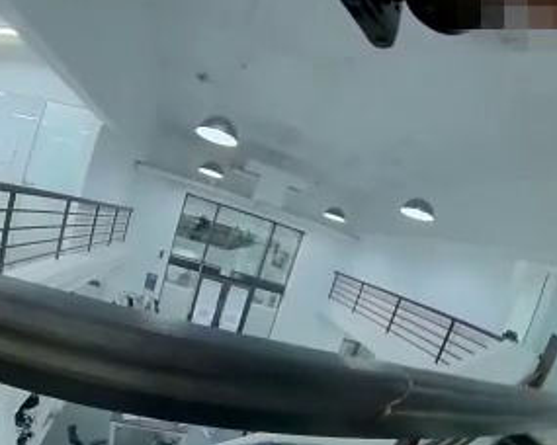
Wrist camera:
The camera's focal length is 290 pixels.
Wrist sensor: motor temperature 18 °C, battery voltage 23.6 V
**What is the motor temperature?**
The motor temperature is 18 °C.

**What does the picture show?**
It is a tilted view of a bright, white, high-ceilinged interior with railings on both sides, hanging dome lamps, a tall window with doors at the far end, and a thick dark bar across the foreground.

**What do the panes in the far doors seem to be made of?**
They seem to be made of glass.

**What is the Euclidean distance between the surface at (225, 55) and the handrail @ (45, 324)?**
4.27 m

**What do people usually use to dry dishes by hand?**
A dish towel

